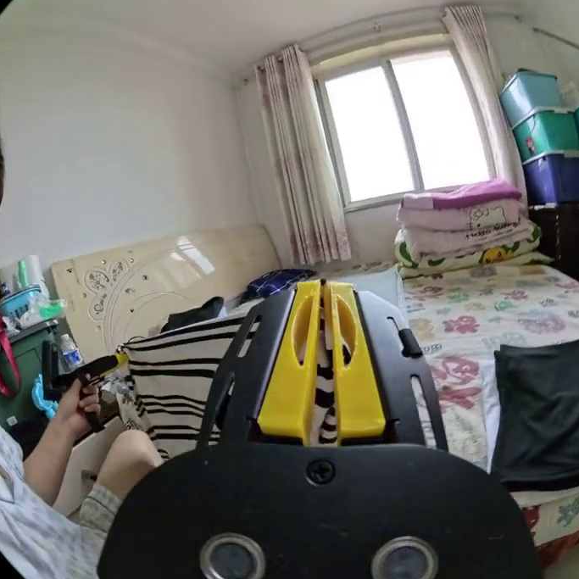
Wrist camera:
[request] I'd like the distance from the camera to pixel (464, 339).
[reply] 60.7cm
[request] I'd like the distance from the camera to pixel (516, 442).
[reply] 22.2cm
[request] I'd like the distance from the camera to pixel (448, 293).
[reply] 95.4cm
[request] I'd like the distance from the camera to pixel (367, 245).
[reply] 203.2cm
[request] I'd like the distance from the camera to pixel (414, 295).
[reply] 105.9cm
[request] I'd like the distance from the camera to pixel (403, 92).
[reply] 158.6cm
